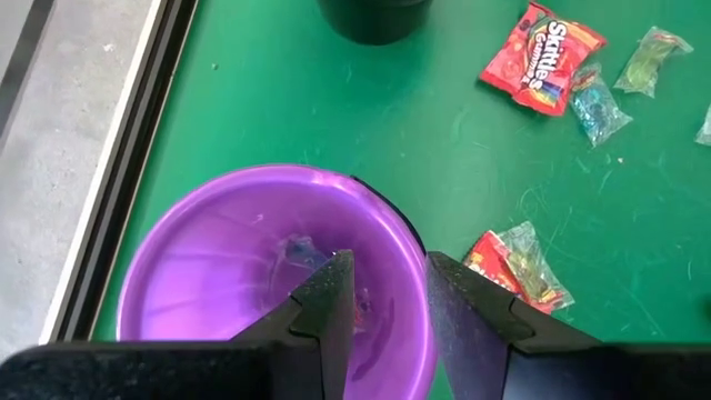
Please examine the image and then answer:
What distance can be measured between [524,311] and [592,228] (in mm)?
300

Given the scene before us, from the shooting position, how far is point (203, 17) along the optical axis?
34.5 cm

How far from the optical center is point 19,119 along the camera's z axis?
4.066 ft

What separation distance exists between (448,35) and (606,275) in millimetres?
256

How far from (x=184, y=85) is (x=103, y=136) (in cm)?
112.9

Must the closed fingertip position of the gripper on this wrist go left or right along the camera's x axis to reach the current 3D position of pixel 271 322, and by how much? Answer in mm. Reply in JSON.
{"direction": "left", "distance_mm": 25}

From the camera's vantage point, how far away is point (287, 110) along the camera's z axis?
1.095 feet

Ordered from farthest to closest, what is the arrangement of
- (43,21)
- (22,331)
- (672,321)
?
(43,21)
(22,331)
(672,321)

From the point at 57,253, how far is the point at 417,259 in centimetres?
144.8

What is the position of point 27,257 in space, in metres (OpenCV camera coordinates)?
(-1.110, 0.179, 1.194)

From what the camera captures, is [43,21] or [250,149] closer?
[250,149]

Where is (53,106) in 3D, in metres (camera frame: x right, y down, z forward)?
(-1.058, -0.339, 1.236)

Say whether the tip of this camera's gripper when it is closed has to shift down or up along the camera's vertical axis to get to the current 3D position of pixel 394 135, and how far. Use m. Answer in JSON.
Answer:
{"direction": "up", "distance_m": 0.082}

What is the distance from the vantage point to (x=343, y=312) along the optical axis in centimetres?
7.7

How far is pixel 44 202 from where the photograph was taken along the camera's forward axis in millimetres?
1207

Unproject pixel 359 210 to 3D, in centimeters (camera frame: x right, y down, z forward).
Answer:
(0.0, 0.4, 18.8)

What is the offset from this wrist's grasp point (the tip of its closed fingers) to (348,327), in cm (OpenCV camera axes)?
(-1.3, 1.0, -2.5)

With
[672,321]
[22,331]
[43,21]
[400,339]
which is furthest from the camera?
[43,21]

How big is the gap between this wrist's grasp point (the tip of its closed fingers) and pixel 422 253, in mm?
83

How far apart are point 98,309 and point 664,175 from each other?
20.49 inches

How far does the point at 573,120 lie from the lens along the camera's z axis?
0.322m

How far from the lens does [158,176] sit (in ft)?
1.090

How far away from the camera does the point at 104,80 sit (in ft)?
4.046

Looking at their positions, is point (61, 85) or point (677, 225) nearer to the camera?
point (677, 225)

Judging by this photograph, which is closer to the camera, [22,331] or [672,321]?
[672,321]

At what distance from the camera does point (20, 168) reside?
1.224m

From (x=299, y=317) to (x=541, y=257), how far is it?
29.9cm
